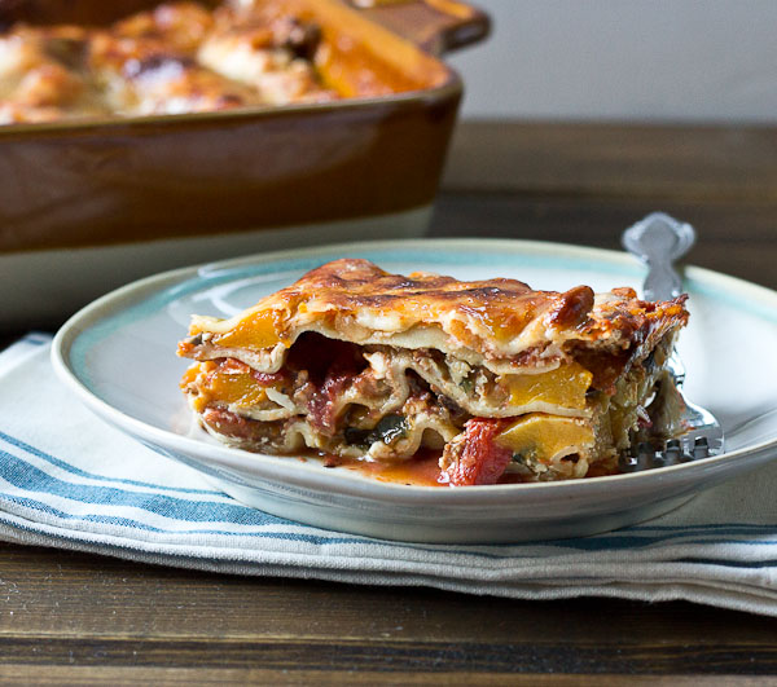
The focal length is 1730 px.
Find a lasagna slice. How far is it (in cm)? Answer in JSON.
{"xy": [435, 371], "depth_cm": 43.3}
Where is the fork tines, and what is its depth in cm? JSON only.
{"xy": [664, 453], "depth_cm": 43.8}
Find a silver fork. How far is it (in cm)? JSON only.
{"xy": [667, 285], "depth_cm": 51.9}
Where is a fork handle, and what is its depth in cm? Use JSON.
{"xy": [659, 252], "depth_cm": 53.6}
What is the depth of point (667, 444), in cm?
44.2
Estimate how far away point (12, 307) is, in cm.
56.6
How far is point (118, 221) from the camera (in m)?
0.564
